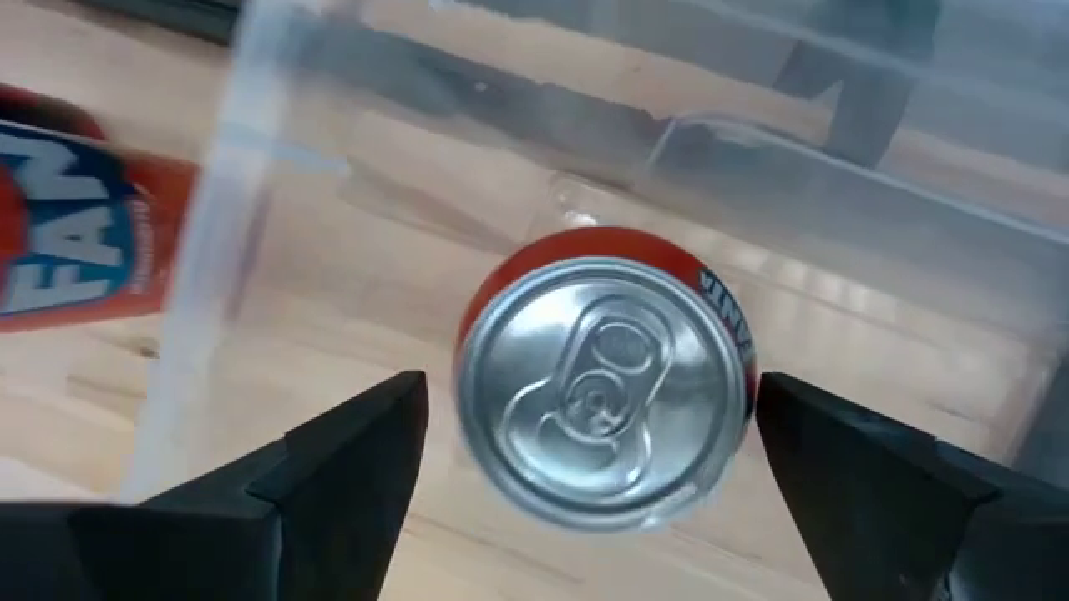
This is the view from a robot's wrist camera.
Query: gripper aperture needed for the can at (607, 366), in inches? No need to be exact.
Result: 2
